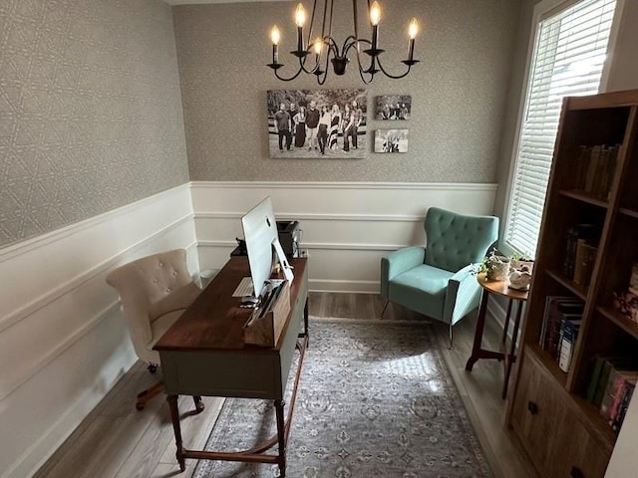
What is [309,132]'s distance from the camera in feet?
11.0

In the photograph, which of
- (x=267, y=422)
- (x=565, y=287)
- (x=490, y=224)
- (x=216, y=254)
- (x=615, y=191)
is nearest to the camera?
(x=615, y=191)

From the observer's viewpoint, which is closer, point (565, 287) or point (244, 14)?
point (565, 287)

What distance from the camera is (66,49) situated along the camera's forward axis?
78.1 inches

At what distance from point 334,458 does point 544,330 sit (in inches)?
49.5

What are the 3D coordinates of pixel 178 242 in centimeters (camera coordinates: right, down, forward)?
(-131, 3, 344)

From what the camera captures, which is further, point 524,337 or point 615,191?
point 524,337

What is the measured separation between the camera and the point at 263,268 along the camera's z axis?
1.78 metres

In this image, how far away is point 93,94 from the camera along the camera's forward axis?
2207 millimetres

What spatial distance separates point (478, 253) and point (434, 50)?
1.75 meters

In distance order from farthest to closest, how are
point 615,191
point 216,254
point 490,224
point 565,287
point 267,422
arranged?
point 216,254, point 490,224, point 267,422, point 565,287, point 615,191

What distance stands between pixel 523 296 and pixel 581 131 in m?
0.98

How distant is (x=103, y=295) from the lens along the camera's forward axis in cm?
233

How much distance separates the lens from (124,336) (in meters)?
2.57

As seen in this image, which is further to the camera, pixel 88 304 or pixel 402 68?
pixel 402 68

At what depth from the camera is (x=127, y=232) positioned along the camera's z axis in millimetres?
2598

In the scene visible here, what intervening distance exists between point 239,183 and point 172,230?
760 millimetres

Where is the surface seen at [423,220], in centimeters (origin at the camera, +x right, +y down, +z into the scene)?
(101, -18, 357)

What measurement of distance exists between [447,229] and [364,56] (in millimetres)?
1672

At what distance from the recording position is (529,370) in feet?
6.17

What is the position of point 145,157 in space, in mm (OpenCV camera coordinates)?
(-1326, -619, 2805)

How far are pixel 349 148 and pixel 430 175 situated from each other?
79 centimetres

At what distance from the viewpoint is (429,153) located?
335 centimetres
